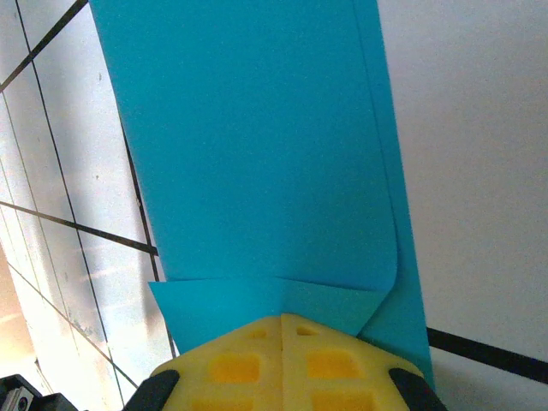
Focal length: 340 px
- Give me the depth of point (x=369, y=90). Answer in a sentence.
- Its depth is about 6.1 cm.
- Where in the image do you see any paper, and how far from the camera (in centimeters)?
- (x=257, y=154), 8.5 cm
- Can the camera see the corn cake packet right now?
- No
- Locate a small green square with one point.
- This image doesn't seem to have a small green square in it.
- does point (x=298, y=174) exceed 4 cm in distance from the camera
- Yes
